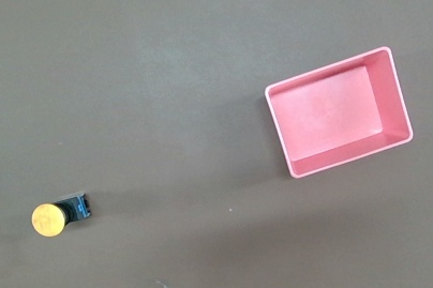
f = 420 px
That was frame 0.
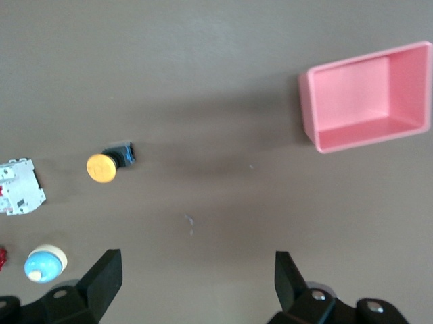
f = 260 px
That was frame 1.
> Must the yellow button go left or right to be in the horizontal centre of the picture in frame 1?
right
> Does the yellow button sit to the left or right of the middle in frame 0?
left
